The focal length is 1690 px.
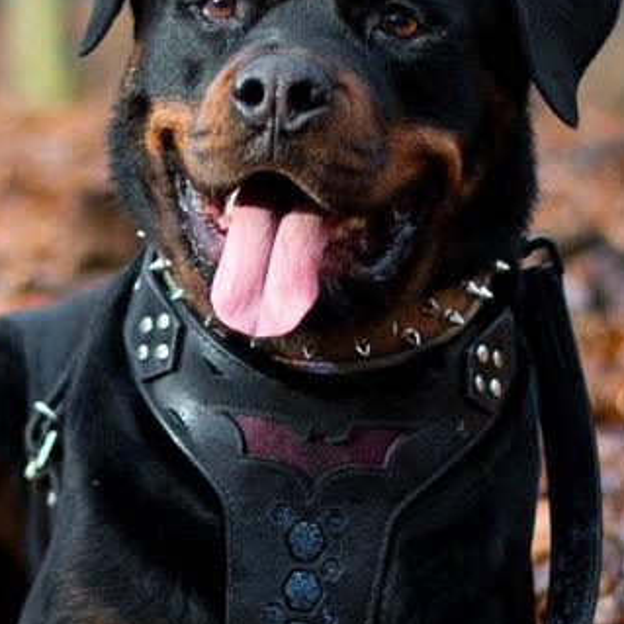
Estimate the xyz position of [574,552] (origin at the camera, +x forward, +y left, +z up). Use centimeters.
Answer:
(312, -47, -44)

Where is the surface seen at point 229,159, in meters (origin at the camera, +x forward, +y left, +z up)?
(2.99, 0.15, 0.27)

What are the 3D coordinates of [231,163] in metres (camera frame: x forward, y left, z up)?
(2.99, 0.14, 0.26)

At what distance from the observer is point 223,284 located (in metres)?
3.04

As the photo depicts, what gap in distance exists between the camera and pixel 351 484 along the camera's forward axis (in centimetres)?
301

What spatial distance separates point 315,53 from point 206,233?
1.31 ft

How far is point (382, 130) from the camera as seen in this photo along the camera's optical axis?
9.83ft

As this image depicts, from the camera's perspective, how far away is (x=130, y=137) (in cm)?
338

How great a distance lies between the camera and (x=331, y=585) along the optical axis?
297 centimetres

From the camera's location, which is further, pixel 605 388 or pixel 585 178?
pixel 585 178

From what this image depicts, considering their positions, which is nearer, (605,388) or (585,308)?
(605,388)

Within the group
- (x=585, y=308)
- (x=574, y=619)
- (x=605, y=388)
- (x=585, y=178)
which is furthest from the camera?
(x=585, y=178)

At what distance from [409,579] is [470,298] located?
55 cm

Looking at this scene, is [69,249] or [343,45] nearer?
[343,45]

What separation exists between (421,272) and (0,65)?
128ft

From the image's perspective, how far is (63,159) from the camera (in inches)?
446

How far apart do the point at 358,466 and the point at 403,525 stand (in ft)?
0.43

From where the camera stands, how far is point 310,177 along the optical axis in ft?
9.64

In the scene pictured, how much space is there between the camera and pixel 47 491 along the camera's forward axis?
3645mm

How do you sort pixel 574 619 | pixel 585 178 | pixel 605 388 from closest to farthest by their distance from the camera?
pixel 574 619 < pixel 605 388 < pixel 585 178

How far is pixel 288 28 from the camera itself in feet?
10.3

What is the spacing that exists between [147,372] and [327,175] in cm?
52

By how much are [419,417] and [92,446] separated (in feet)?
2.05
